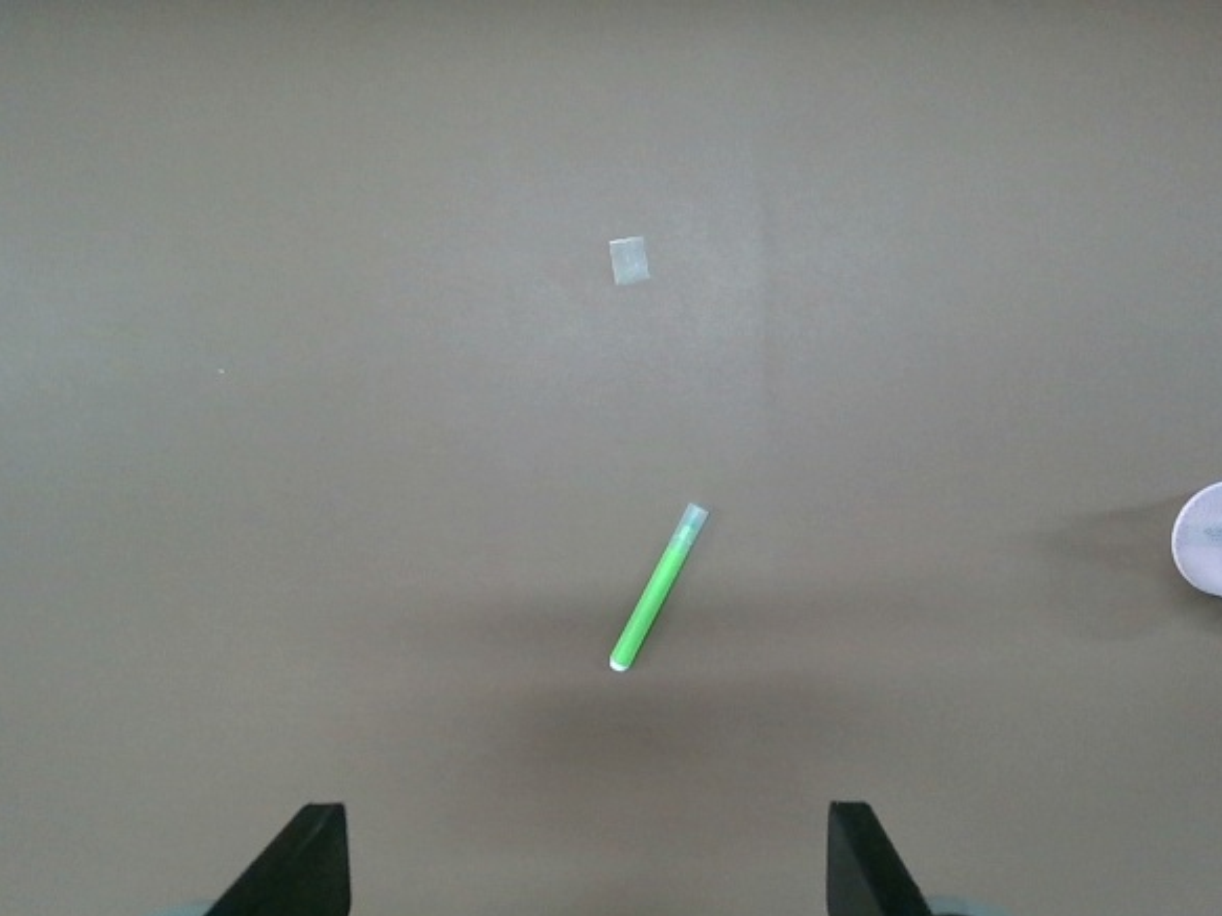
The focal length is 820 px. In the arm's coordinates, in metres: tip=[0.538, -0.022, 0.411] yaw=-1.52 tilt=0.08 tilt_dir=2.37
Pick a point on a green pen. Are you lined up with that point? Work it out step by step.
Green pen: at (665, 575)
Spot straight below the gripper: (662, 515)
Offset right in the image ≈ 0.002 m
Offset up in the image ≈ -0.041 m
Image right, in the arm's axes = (cos(yaw), sin(yaw)) = (cos(-1.52), sin(-1.52)) = (0.051, -0.999)
Image up, in the arm's axes = (-sin(yaw), cos(yaw)) = (0.999, 0.051)
Move = offset right × image right + offset up × image up = 0.002 × (0.051, -0.999) + (-0.041) × (0.999, 0.051) = (-0.041, -0.004) m
Goal = tip + move = (0.538, -0.022) + (-0.041, -0.004) = (0.497, -0.026) m
Distance to move = √((-0.041)² + (-0.004)²) = 0.041 m
Lined up (within 0.02 m)? 0.041 ≥ 0.02, so no
